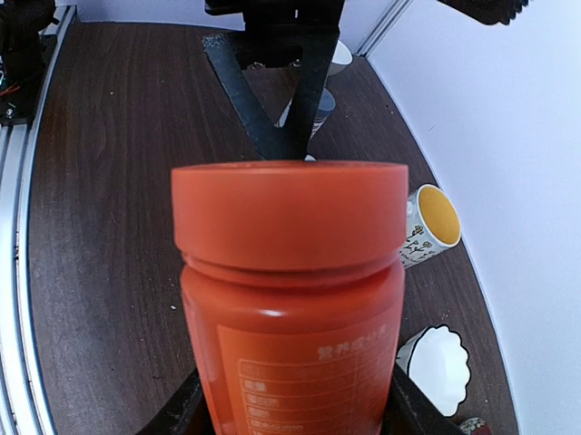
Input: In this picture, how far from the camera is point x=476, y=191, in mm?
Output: 565
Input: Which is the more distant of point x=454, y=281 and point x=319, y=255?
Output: point x=454, y=281
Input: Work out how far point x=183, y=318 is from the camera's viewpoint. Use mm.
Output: 293
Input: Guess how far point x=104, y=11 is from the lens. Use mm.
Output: 429
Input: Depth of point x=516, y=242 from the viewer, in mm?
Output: 494
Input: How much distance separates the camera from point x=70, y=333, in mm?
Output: 231
